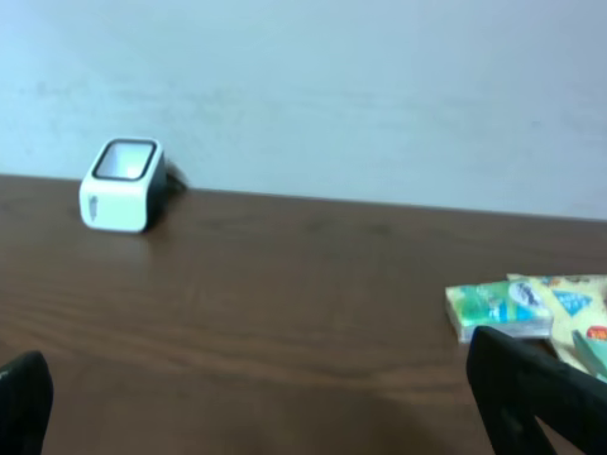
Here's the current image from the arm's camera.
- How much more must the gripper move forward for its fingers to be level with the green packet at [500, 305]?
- Around 9.1 inches to go.
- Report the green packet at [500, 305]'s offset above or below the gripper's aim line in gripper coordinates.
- Move 5.7 inches down.
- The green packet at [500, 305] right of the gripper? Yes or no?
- Yes.
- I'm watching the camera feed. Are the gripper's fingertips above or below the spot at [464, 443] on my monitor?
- The gripper's fingertips appear above the spot at [464, 443] in the picture.
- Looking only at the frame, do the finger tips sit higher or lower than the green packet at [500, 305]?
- The finger tips are lower in the frame.
